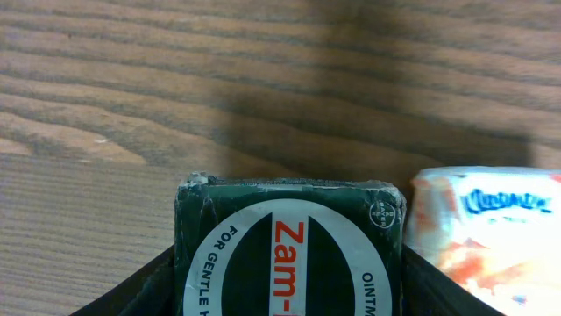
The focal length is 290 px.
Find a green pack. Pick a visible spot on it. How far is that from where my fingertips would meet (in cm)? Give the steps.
Where the fingertips would meet: at (279, 259), depth ≈ 9.5 cm
Green pack: at (289, 241), depth ≈ 7.2 cm
Ahead = object depth − fingertip depth = 7.2 − 9.5 = -2.3 cm
Right of the fingertips ≈ 0.3 cm
Down from the fingertips ≈ -1.3 cm
Total distance = √(ahead² + right² + down²) = √((-2.3)² + 0.3² + (-1.3)²) = 2.7 cm
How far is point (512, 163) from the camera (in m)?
0.120
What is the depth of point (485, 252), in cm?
9.2
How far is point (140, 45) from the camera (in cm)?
13.3
